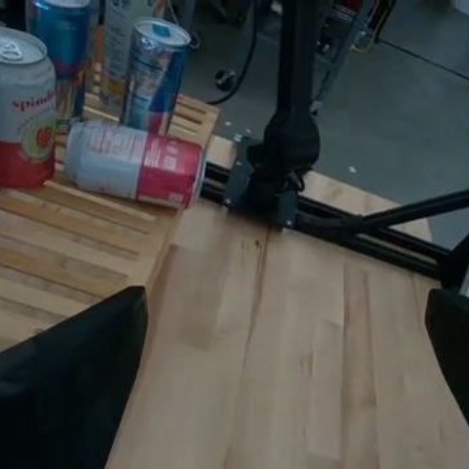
Prompt: To push the red-and-white can at (14, 76) away from the white can at (119, 43), which side of the red-and-white can at (14, 76) does my hand go on, right or left, from the camera's view?
Response: right

Prompt: Scanning the image right to left, which of the white can at (119, 43) or the red-and-white can at (14, 76) would the arm reach last?
Response: the red-and-white can

Prompt: Would you be wrong to say the blue can at (159, 46) is in neither the centre nor the right of the picture?
Response: no

